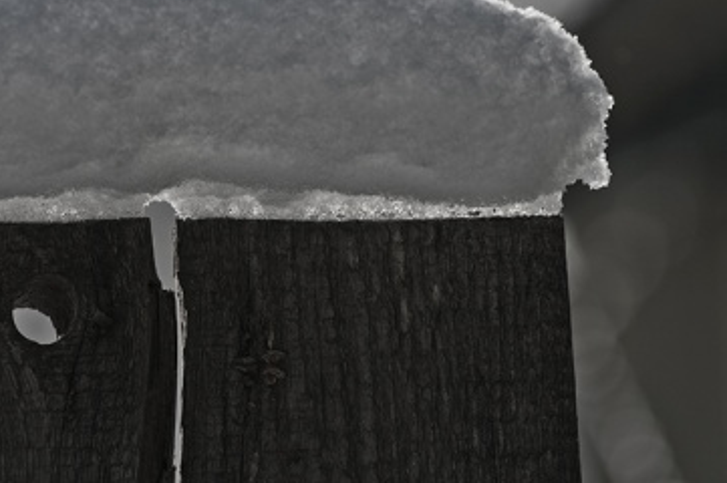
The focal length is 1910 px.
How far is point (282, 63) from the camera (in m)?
0.568
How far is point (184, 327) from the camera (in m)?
0.576
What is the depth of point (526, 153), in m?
0.580
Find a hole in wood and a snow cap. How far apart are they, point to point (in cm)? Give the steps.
Hole in wood: at (45, 308), depth ~ 57.8 cm
Snow cap: at (194, 93), depth ~ 56.7 cm
Offset in the image plane ~ 7.9 cm
Depth offset = 57.8 - 56.7 = 1.1 cm
Distance = sqrt(offset in the image plane**2 + depth offset**2) = sqrt(7.9**2 + 1.1**2) = 8.0 cm
